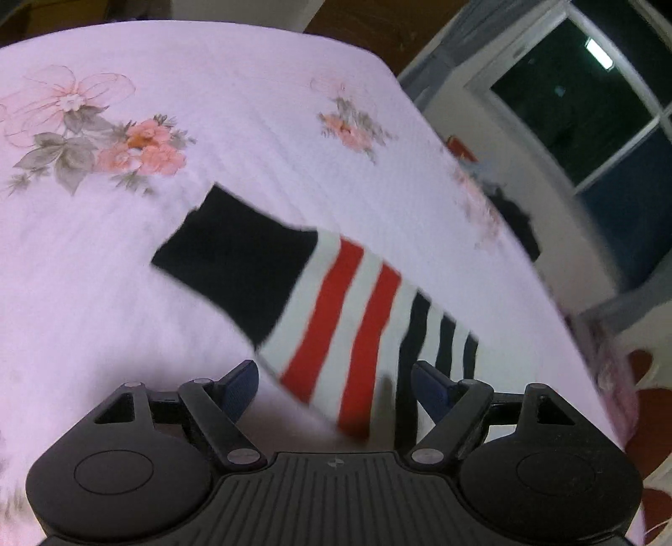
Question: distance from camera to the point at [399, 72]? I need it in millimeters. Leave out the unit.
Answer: 1634

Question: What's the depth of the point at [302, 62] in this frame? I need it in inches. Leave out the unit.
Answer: 13.8

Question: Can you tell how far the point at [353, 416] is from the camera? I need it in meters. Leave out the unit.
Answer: 0.166

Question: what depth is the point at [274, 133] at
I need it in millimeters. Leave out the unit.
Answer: 249

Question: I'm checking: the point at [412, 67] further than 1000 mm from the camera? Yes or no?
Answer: Yes

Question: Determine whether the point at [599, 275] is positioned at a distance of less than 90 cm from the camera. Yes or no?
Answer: No

